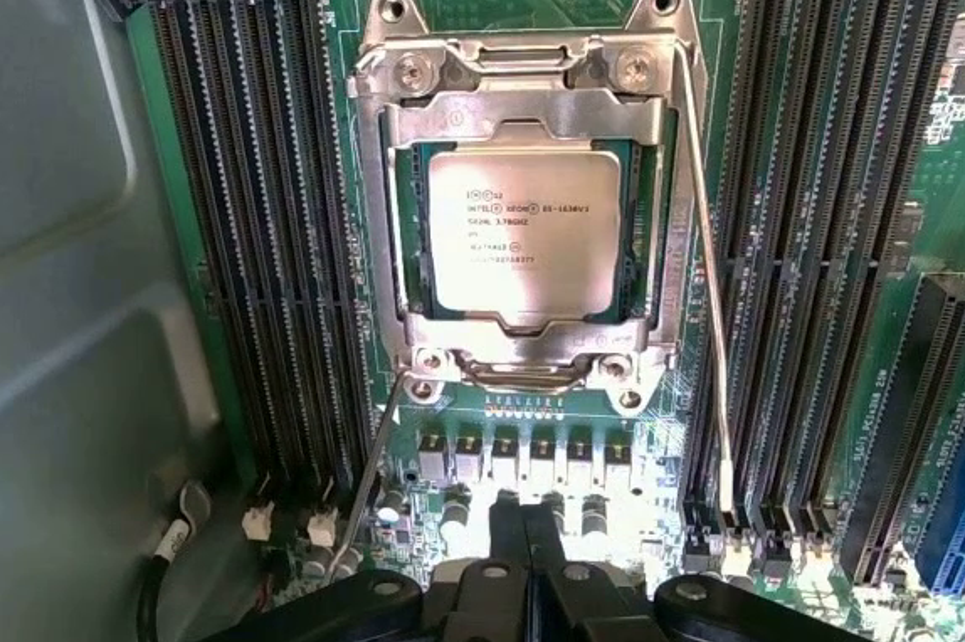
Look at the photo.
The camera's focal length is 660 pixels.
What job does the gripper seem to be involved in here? Working on a computer's motherboard
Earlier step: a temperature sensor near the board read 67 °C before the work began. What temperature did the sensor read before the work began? The sensor read 67 °C before the work began.
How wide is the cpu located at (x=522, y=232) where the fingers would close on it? 4.4cm
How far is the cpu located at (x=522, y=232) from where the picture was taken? 15.2cm
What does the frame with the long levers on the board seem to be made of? Shiny metal
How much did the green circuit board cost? The photo can't tell me what the board cost.
